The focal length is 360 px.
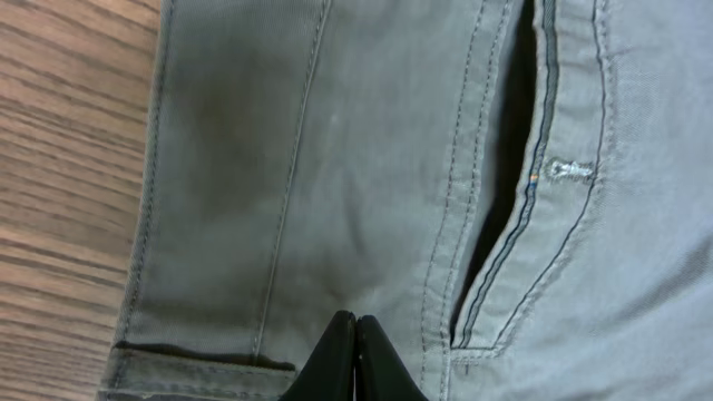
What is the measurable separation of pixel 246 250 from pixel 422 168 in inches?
2.69

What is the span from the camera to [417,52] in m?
0.12

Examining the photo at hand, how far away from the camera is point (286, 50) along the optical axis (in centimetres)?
11.6

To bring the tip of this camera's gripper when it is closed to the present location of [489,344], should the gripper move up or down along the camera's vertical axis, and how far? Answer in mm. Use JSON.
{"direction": "down", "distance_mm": 24}

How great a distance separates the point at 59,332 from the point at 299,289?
8.4 cm

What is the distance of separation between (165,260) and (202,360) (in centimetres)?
4.0

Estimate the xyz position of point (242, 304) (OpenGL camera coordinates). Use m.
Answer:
(-0.042, -0.037, -0.131)

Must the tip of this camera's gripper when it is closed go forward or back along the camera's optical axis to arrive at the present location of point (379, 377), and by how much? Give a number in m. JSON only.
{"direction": "back", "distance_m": 0.034}

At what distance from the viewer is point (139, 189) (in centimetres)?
12.1

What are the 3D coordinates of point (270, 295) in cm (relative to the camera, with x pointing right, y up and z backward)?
(-3.2, -3.4, -13.2)

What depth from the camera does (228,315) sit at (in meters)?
0.13

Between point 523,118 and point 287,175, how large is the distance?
0.09m

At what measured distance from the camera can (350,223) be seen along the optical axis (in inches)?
5.04

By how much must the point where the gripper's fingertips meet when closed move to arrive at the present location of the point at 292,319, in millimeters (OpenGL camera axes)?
(-23, -10, -39)

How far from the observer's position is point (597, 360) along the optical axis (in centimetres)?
15.7

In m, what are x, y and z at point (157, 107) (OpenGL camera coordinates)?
(-0.065, 0.031, -0.116)

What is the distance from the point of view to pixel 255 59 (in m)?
0.12

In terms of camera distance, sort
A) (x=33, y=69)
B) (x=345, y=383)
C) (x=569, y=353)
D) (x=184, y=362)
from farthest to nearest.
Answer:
(x=569, y=353)
(x=184, y=362)
(x=33, y=69)
(x=345, y=383)

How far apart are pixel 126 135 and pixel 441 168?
4.20 inches

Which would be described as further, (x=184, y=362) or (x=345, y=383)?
(x=184, y=362)

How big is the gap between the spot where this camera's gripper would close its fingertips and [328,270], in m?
0.04

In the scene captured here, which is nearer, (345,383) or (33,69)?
(345,383)

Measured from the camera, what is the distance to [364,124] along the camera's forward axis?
12.3 cm

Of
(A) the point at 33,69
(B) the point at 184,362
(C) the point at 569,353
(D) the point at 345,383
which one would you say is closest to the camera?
(D) the point at 345,383

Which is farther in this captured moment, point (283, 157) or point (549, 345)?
point (549, 345)

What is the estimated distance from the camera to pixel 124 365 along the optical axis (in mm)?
128
